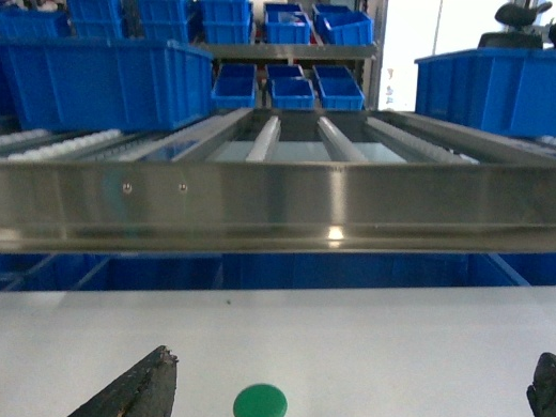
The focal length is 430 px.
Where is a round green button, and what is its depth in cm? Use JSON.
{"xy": [259, 408], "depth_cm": 29.4}
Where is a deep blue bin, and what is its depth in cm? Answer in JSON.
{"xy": [509, 91], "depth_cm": 87.8}
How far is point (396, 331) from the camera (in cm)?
48.6
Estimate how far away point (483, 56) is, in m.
0.856
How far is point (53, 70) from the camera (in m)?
0.822
